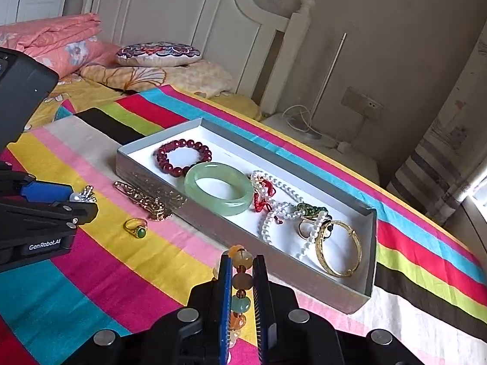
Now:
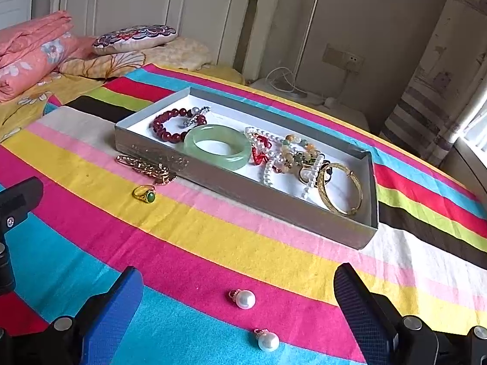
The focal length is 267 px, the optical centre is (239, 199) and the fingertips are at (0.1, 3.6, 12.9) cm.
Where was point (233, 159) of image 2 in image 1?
[233, 205]
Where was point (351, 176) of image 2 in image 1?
[353, 235]
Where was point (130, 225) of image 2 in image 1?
[116, 259]
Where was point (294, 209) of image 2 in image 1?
[287, 268]
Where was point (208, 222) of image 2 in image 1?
[196, 269]
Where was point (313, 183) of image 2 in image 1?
[313, 238]
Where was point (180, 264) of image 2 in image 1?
[160, 309]
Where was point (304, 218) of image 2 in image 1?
[297, 278]
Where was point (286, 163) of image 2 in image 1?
[288, 214]
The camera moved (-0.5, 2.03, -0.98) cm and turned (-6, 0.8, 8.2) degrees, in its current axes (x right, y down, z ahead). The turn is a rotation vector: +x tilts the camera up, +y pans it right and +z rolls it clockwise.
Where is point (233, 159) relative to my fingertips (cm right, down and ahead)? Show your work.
Match in image 1: (233, 205)
Lens distortion: small
Corrected for the turn = (233, 205) rotated by (6, -0.8, -8.2) degrees = (228, 178)
Shift in y = 178 − 159 = 19 px
Pixels from centre = 178 − 199 = -21 px
Depth = (focal length × move down − pixels from centre × move ahead) / shift = (267 × 2.03 − (-21) × (-0.98)) / 19 = (542.01 − 20.58) / 19 = 521.43 / 19 = 27.4 cm
Right of the camera = (x − centre x) × depth / focal length = (233 − 239) × 27.4 / 267 = -0.6 cm
Down from the camera = (y − centre y) × depth / focal length = (159 − 199) × 27.4 / 267 = -4.1 cm
Offset = (right, down, depth) − fingertips = (-0.6, -4.1, 27.4) − (0.1, 3.6, 12.9) = (-0.7, -7.7, 14.5) cm
Would the fingertips close on that exact spot? no
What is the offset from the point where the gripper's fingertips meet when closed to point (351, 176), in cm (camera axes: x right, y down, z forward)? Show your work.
Match in image 1: (353, 235)
Lens distortion: too large to triangulate
Estimated depth ≈ 29.3 cm
Right of the camera ≈ 13.1 cm
Down from the camera ≈ -2.7 cm
Offset = (right, down, depth) − fingertips = (13.1, -2.7, 29.3) − (0.1, 3.6, 12.9) = (13.0, -6.3, 16.4) cm
Would the fingertips close on that exact spot? no
